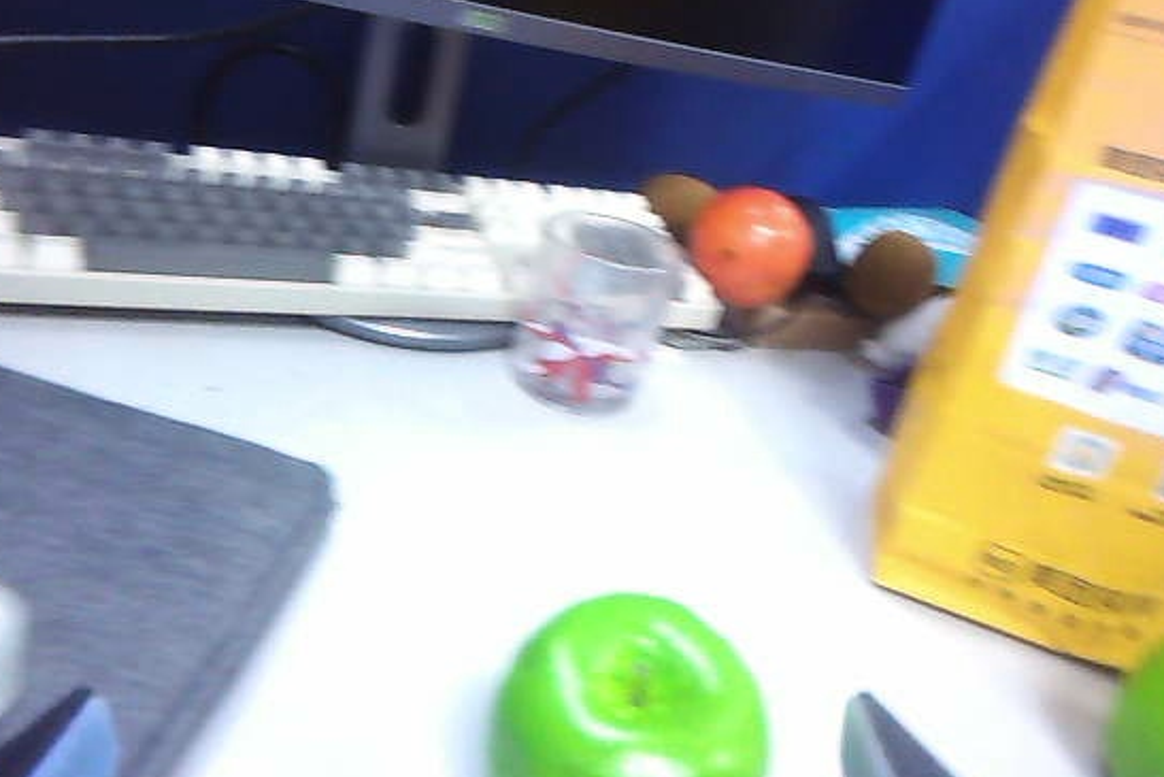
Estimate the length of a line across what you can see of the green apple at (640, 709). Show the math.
True size ≈ 7.3 cm
Edge pixels: (494, 709), (765, 709)
Size in pixels = 765 - 494 = 271 px
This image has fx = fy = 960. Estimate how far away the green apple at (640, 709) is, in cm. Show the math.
Depth = focal length * true size / size in pixels = 960 * 7.3 / 271 = 25.9 cm
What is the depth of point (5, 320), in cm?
46.3
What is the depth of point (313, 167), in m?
0.590
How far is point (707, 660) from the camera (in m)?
0.269
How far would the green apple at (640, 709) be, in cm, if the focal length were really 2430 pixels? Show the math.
Depth = focal length * true size / size in pixels = 2430 * 7.3 / 271 = 65.5 cm
